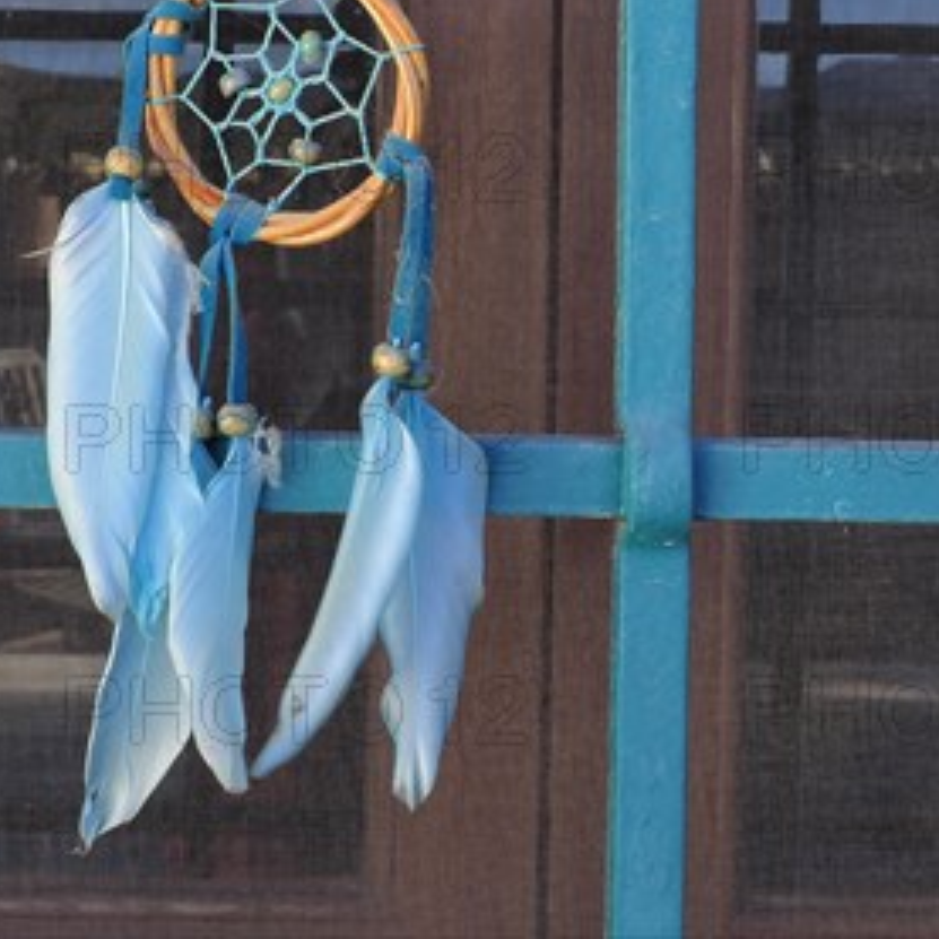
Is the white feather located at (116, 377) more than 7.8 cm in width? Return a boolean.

False

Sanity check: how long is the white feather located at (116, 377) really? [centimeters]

Approx. 11.5 cm.

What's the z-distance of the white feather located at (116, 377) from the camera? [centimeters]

Approx. 85.8 cm.

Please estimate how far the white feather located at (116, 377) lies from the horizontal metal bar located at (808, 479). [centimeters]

Approx. 19.3 cm.

